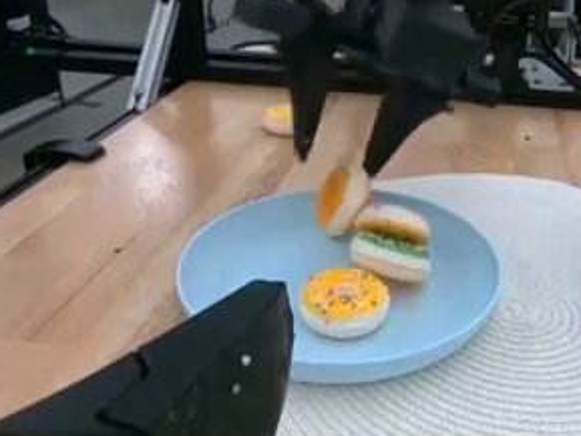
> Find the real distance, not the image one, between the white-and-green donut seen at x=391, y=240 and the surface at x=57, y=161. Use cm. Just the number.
33.6
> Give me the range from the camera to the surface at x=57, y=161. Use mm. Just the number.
590
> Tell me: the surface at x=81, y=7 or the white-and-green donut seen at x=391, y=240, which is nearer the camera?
white-and-green donut seen at x=391, y=240
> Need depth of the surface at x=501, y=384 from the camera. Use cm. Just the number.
31.1
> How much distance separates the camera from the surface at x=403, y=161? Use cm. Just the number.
55.9
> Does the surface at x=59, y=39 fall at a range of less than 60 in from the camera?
Yes
